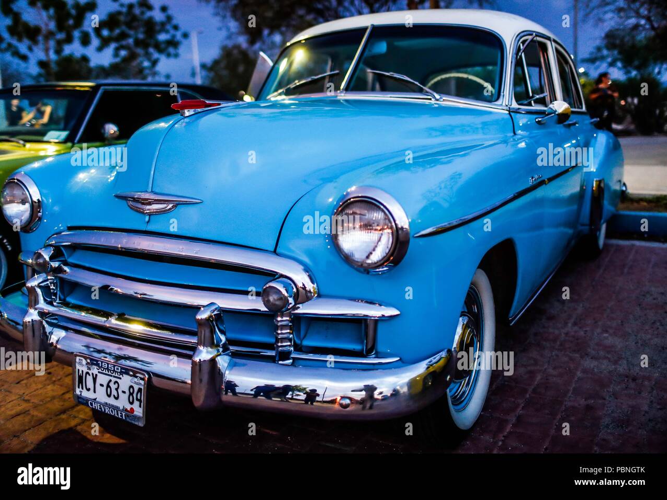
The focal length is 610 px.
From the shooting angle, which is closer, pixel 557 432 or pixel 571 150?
pixel 557 432

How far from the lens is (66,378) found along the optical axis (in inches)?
120

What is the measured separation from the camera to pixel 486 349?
2.50 m

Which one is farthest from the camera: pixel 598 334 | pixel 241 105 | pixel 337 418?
pixel 598 334

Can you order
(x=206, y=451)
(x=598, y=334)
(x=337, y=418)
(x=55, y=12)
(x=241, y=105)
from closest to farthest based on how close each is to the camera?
(x=337, y=418) → (x=206, y=451) → (x=241, y=105) → (x=598, y=334) → (x=55, y=12)

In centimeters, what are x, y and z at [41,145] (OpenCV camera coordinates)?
(-210, -75, 433)

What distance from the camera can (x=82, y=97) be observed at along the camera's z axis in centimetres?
453

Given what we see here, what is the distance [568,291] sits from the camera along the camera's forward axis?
169 inches

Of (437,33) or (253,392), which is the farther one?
(437,33)

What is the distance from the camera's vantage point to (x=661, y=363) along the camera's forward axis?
9.91ft

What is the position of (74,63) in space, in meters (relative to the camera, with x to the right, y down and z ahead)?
(-7.70, -5.55, 17.99)

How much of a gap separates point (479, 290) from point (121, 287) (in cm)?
133

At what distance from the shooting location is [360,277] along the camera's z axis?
1.82 m

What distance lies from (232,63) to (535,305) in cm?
1814

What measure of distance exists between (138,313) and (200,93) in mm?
3503

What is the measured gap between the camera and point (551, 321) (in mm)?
3689

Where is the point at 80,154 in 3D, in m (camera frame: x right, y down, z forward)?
(-1.14, -0.43, 2.72)

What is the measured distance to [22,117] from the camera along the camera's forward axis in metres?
5.32

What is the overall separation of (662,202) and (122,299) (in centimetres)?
655

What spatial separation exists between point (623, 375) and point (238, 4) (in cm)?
1438

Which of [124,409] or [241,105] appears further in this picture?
[241,105]

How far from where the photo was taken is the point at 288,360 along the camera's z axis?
1.83m

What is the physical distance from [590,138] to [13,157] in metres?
3.98
